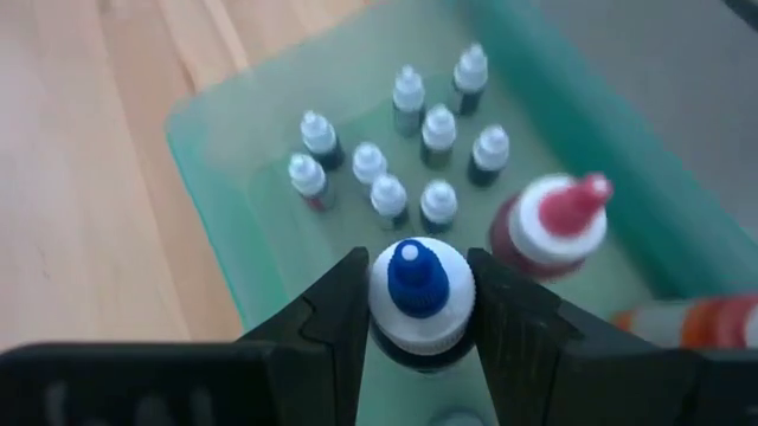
Sweeping a sheet leftward across the whole view, which ends up covered last: the blue cap at (417, 276) or the bottle at (548, 226)?
Answer:
The blue cap
Suppose you trimmed away the left half of the picture. Would most of the bottle at (548, 226) remain?
Answer:
Yes
